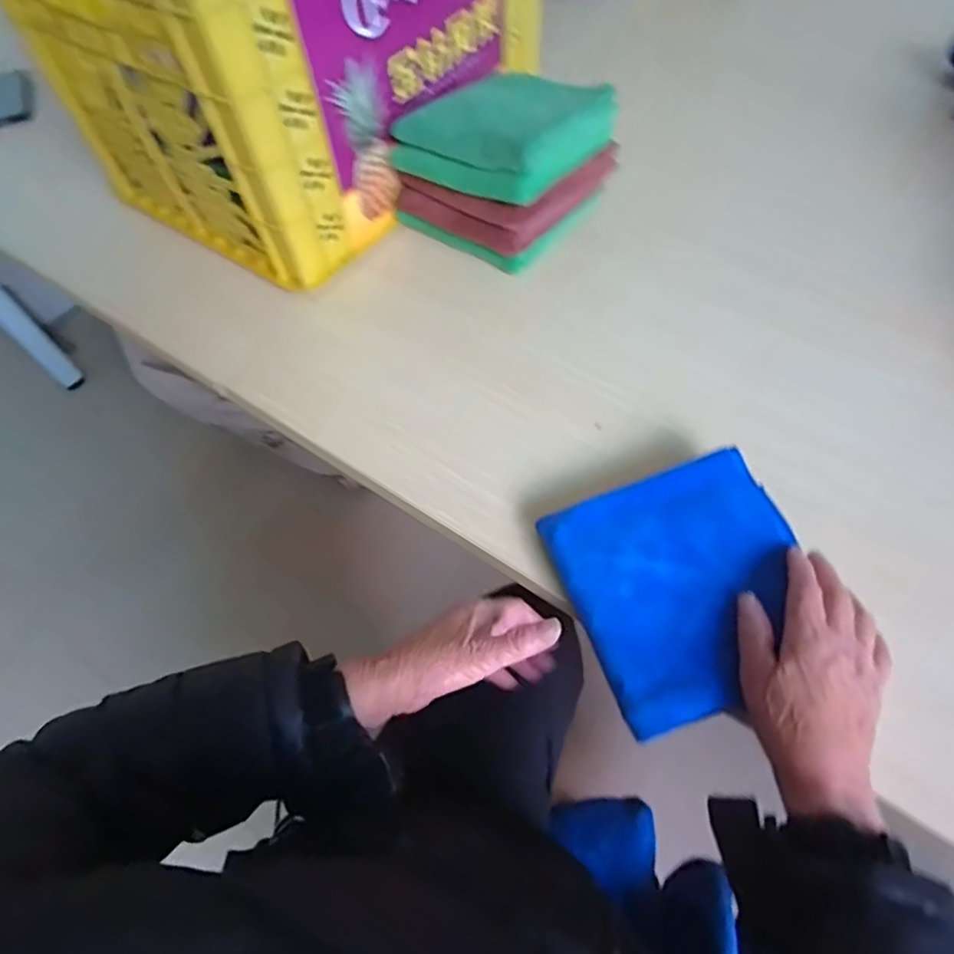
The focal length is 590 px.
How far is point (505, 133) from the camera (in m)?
0.556
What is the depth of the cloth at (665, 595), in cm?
41.5
